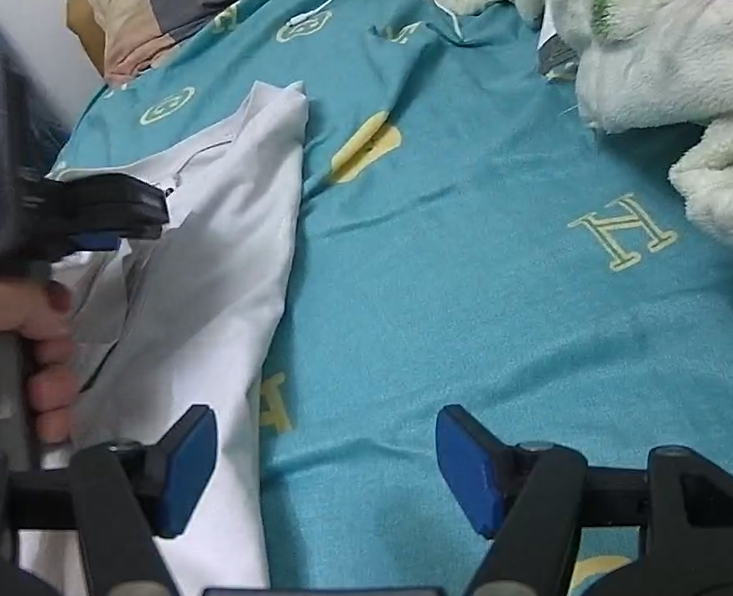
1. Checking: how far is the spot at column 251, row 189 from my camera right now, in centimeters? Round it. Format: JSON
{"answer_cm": 38}
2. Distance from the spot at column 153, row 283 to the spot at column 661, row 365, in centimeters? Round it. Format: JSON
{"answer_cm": 27}
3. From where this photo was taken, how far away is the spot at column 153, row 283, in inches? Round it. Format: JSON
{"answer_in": 13}
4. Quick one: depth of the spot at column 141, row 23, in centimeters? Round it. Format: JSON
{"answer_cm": 85}
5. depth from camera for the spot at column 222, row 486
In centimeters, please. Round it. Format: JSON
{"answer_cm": 22}
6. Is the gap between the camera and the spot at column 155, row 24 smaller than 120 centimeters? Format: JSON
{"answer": true}
